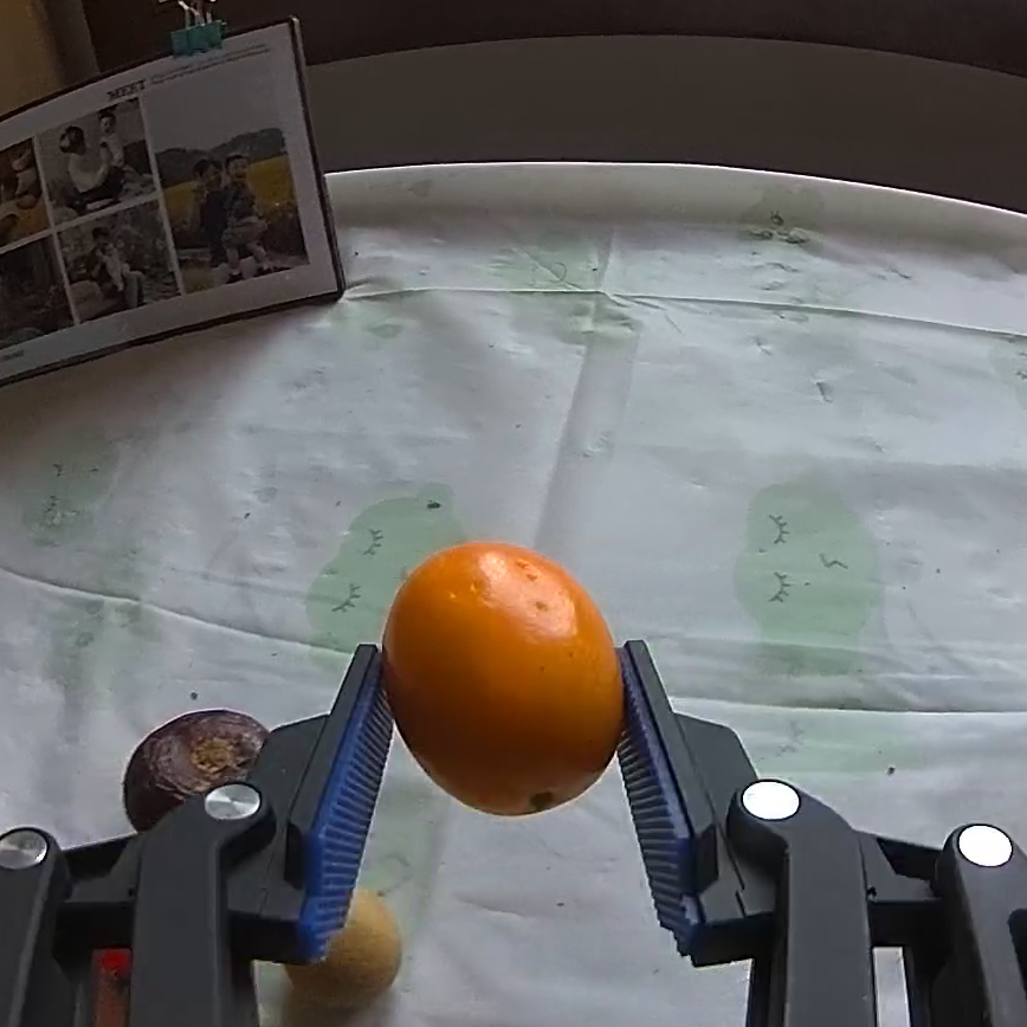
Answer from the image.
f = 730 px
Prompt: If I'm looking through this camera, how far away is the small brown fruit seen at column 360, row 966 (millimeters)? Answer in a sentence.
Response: From the viewpoint of this photo, the small brown fruit seen at column 360, row 966 is 116 millimeters away.

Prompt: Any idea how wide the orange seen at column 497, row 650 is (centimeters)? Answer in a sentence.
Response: The physical width of the orange seen at column 497, row 650 comes out to 3.4 centimeters.

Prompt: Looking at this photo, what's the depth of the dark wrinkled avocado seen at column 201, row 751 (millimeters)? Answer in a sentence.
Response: In this image, the depth of the dark wrinkled avocado seen at column 201, row 751 is roughly 150 millimeters.

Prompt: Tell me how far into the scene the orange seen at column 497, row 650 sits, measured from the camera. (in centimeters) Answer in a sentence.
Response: Seen from the camera, the orange seen at column 497, row 650 lies at a depth of 9.8 centimeters.

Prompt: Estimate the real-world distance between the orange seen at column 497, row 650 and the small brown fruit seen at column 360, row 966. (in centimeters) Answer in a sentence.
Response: The 3D distance between the orange seen at column 497, row 650 and the small brown fruit seen at column 360, row 966 comes to 7.8 centimeters.

